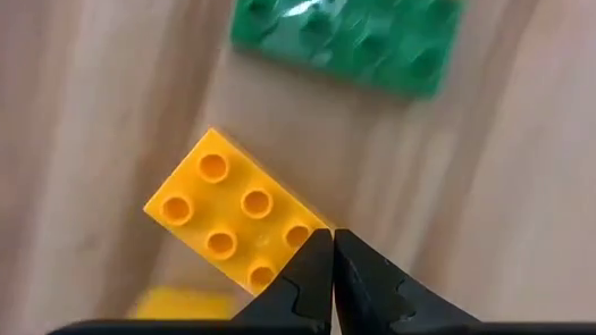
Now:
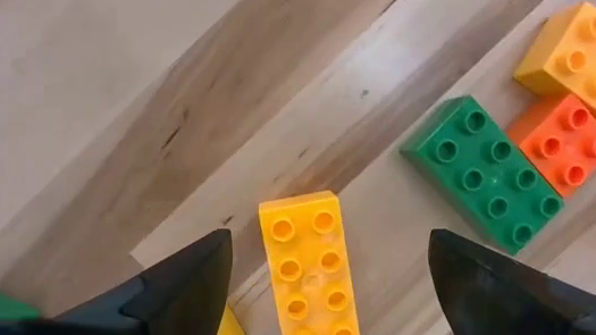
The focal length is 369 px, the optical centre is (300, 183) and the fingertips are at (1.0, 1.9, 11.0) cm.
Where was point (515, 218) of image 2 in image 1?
[406, 51]
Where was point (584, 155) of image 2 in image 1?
out of view
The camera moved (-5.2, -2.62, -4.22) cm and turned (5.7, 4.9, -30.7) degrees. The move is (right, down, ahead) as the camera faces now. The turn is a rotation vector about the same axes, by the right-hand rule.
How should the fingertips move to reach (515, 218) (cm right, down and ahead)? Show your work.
In image 1: (406, 51)
Lens distortion: small
Without the rotation = (406, 51) rotated by (-5.7, -4.9, 30.7) degrees = (412, 153)
Disparity in x = 412 - 515 = -103 px
Pixels from centre = 412 - 300 = 112 px
Depth = (focal length * move right - pixels from centre * move ahead) / disparity = (369 * (-5.2) - 112 * (-4.22)) / (-103) = (-1918.8 - (-472.64)) / (-103) = -1446.16 / (-103) = 14.0 cm
Right of the camera = (x - centre x) * depth / focal length = (515 - 300) * 14.0 / 369 = 8.2 cm
Down from the camera = (y - centre y) * depth / focal length = (218 - 183) * 14.0 / 369 = 1.3 cm
Offset = (right, down, depth) - fingertips = (8.2, 1.3, 14.0) - (1.0, 1.9, 11.0) = (7.2, -0.6, 3.0) cm
Between the fingers? no
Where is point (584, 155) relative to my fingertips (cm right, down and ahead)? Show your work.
In image 1: out of view, so can't triangulate
Estimated depth: about 15.0 cm
Right of the camera: about 11.7 cm
Down from the camera: about -1.2 cm
Offset = (right, down, depth) - fingertips = (11.7, -1.2, 15.0) - (1.0, 1.9, 11.0) = (10.7, -3.1, 4.0) cm
Between the fingers? no
